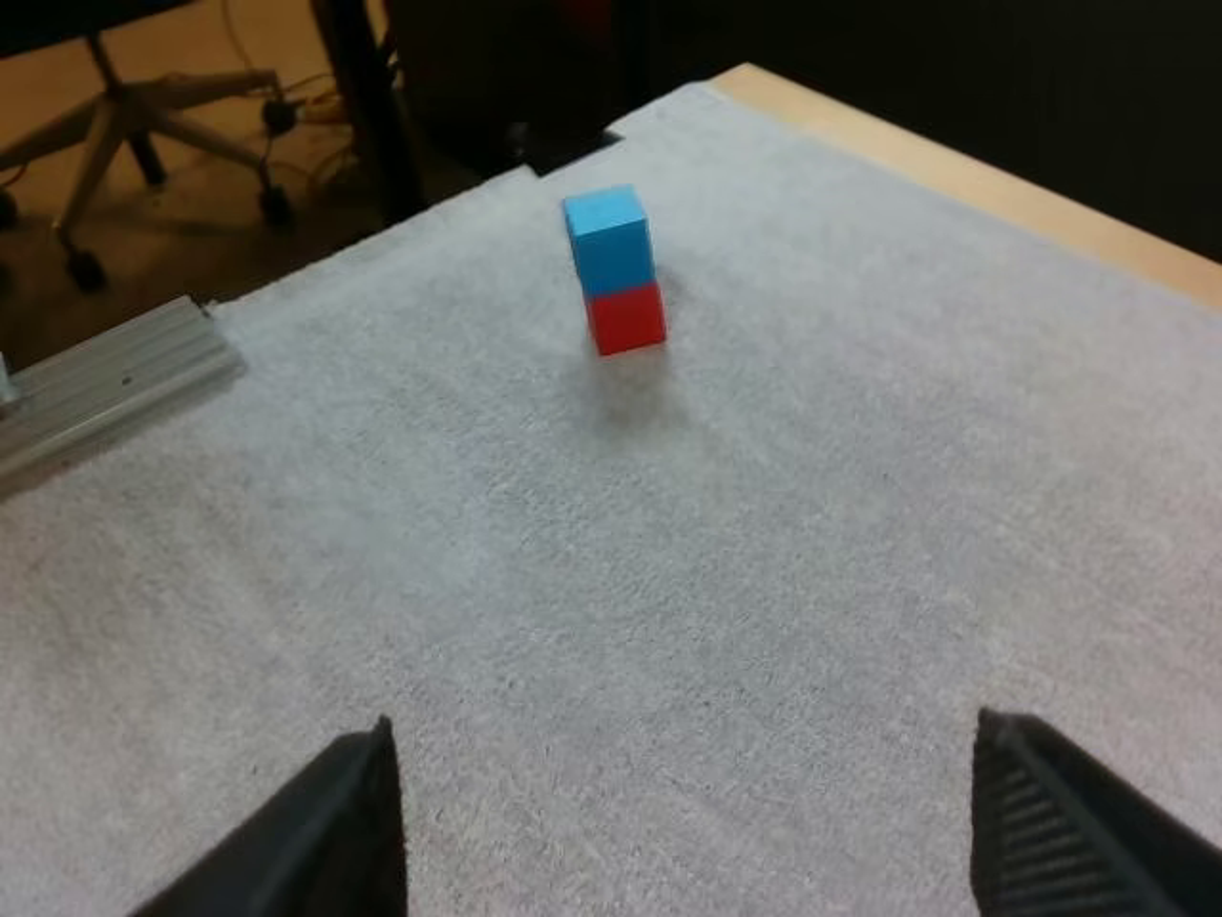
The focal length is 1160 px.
Query: Give me the width of the blue cube, please. Use inches. Digits only.
Result: 1.5
Query: How far off is the aluminium rail from whoever took this picture, in inches? Digits only.
Result: 26.3
Query: Can you tell how far the blue cube is from the camera, in inches? Digits only.
Result: 23.4
